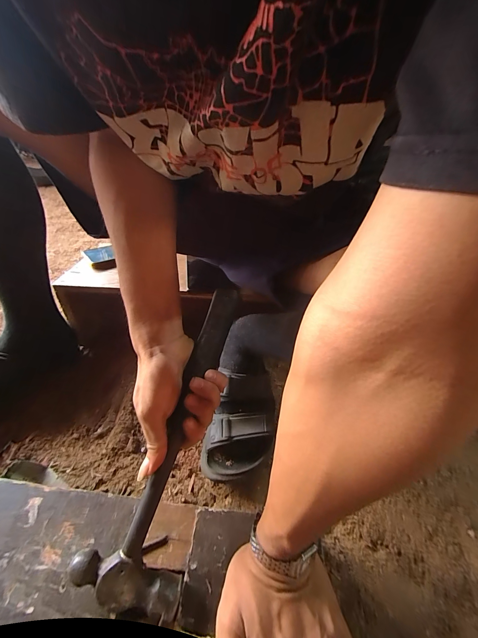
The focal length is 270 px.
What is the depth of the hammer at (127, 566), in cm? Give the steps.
Edge pixels: (217, 289), (152, 618)
Physical span parallel to the image plane: about 34.4 cm
Span in the image = sqrt((217 - 152)^2 + (618 - 289)^2) = 335 px
Depth = focal length * physical span / span in the image = 270 * 34.4 / 335 = 27.7 cm
